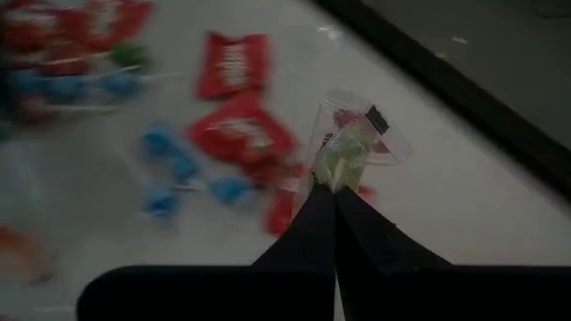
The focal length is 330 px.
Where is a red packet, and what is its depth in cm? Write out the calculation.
Position in the image: (236, 62)
Opposite edges: (205, 65), (269, 66)
Size in the image = sqrt((269 - 205)^2 + (66 - 65)^2) = 64 px
True size ≈ 6.5 cm
Distance from the camera = focal length * true size / size in the image = 330 * 6.5 / 64 = 33.5 cm
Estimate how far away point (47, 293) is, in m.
0.222
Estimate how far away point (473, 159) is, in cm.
30.7
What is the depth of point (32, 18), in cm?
33.7
